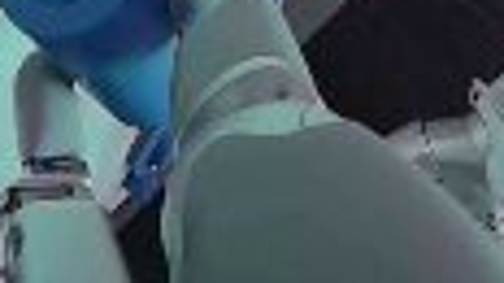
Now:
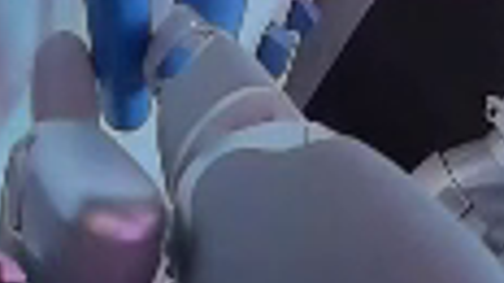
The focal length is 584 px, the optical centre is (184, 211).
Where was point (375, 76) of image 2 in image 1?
[350, 63]
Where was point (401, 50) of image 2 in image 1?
[380, 45]
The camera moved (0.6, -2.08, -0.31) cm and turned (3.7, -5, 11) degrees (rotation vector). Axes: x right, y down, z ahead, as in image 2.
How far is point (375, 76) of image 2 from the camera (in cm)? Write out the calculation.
Match in image 1: (350, 63)
Lens distortion: too large to triangulate
Estimated depth ≈ 121.6 cm
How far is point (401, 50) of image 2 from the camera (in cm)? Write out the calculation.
Match in image 1: (380, 45)
Lens distortion: too large to triangulate
Estimated depth ≈ 126.9 cm
